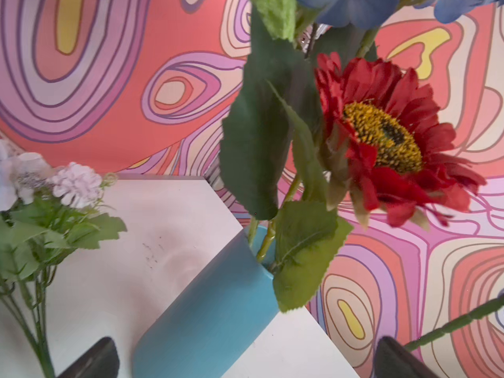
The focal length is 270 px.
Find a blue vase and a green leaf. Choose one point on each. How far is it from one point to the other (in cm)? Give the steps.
Blue vase: pixel (221, 312), depth ~ 23.9 cm
Green leaf: pixel (311, 230), depth ~ 16.2 cm
Gap across the image ~ 9.9 cm
Depth gap = 23.9 - 16.2 = 7.7 cm
Straight-line distance = sqrt(gap across the image**2 + depth gap**2) = sqrt(9.9**2 + 7.7**2) = 12.5 cm
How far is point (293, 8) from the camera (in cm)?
12.4
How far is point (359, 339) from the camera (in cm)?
63.2
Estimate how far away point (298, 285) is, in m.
0.17
